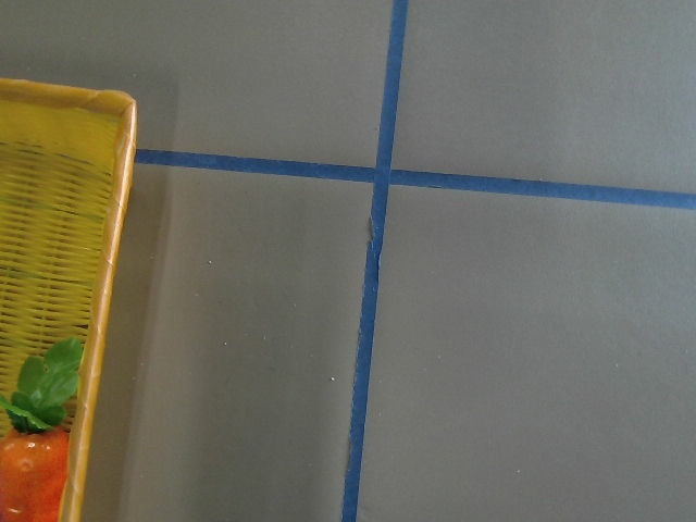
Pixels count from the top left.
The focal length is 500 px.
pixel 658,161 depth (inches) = 13.1
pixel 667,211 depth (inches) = 13.1
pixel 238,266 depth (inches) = 13.7
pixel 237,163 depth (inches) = 13.7
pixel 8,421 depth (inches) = 13.8
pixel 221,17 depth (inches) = 13.8
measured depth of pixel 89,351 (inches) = 11.4
